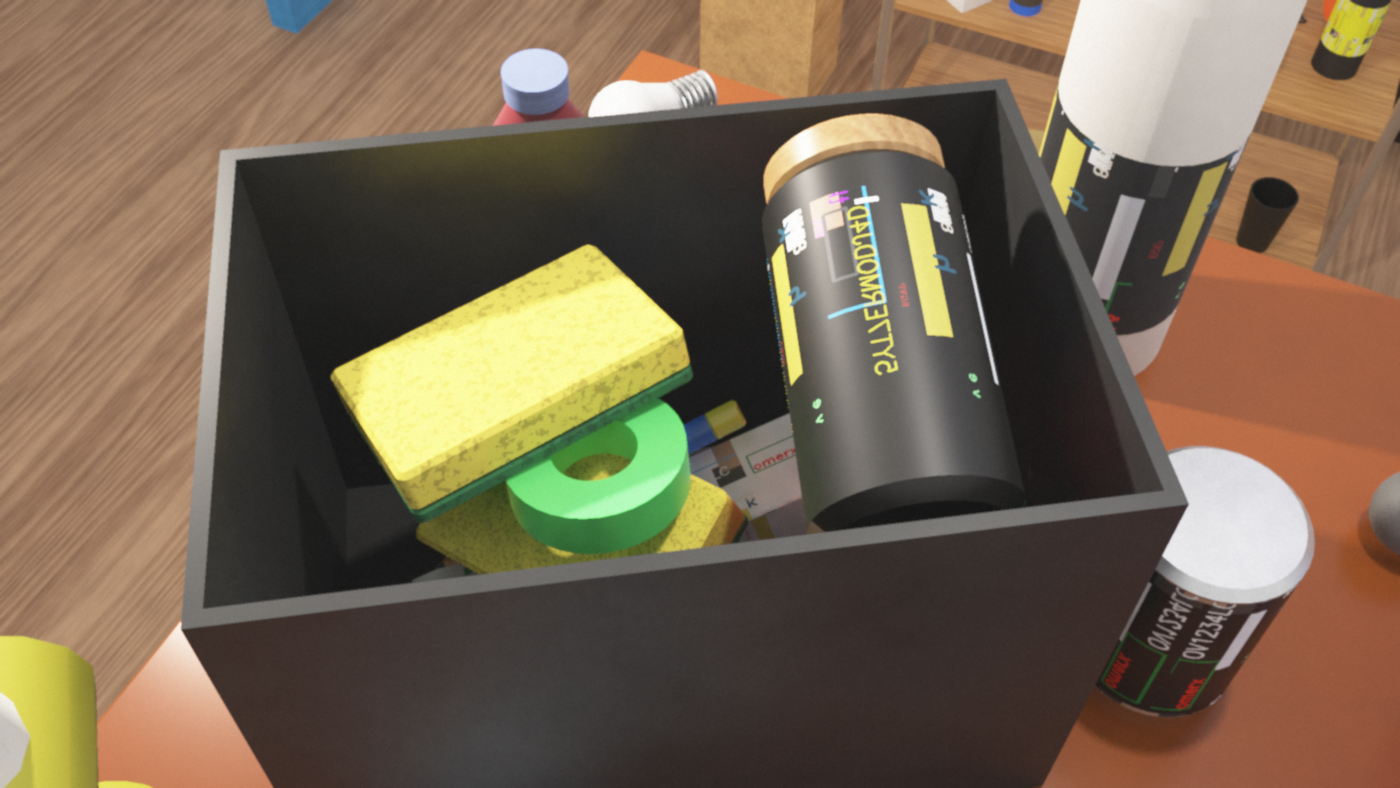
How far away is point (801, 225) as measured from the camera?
0.486 metres

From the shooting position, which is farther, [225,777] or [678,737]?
[225,777]

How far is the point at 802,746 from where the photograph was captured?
1.745 ft

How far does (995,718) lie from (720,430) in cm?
15.7

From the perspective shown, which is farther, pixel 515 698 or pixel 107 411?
pixel 107 411

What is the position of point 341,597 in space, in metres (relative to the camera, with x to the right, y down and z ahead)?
(-0.103, 0.059, 0.407)

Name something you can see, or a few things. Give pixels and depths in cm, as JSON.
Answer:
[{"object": "jar", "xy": [883, 330], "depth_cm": 45.6}, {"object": "sponge", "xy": [510, 379], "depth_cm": 50.1}]

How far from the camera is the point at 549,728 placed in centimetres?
48.7

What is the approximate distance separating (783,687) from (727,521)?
0.228 ft

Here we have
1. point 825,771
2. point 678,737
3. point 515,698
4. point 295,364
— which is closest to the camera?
point 515,698

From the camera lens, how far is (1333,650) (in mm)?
645

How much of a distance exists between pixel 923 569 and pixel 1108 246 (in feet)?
0.925

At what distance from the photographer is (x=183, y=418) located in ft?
6.136

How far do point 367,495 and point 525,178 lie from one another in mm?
216

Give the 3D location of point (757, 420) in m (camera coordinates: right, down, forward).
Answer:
(0.028, 0.013, 0.695)

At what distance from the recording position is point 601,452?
1.747ft

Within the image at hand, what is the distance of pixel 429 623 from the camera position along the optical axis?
1.372 feet

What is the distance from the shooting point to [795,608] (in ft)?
1.459
